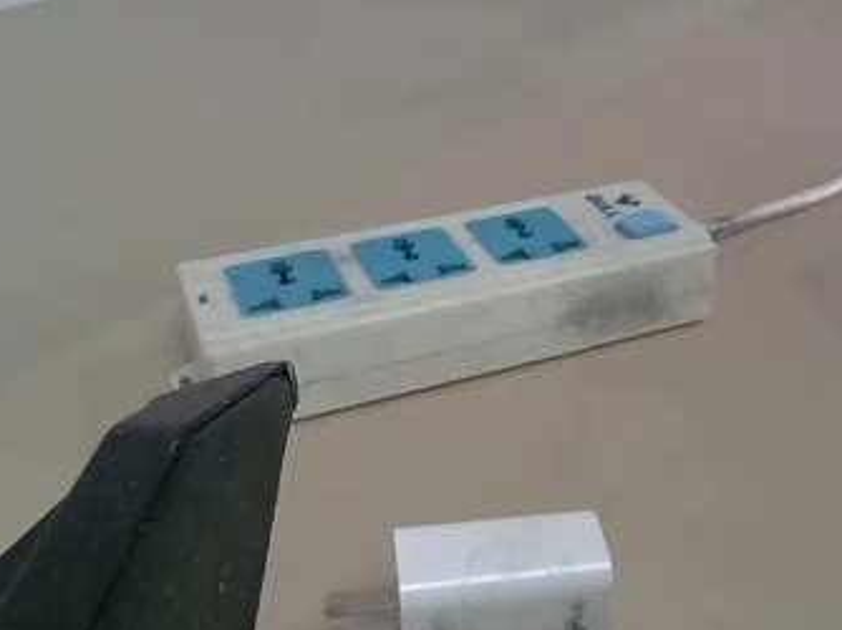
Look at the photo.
1. how long is the power strip
Answer in a sentence.
Tip to tip, the power strip measures about 16.6 cm.
2. So which is further, the power strip or the white charger @ column 502, row 603? Answer in a sentence.
Of the two, the power strip and the white charger @ column 502, row 603, the farther is the power strip.
3. Measure how far the white charger @ column 502, row 603 and the power strip @ column 379, row 313 are from each other. Answer in a sentence.
The real-world distance between the white charger @ column 502, row 603 and the power strip @ column 379, row 313 is approximately 11.1 cm.
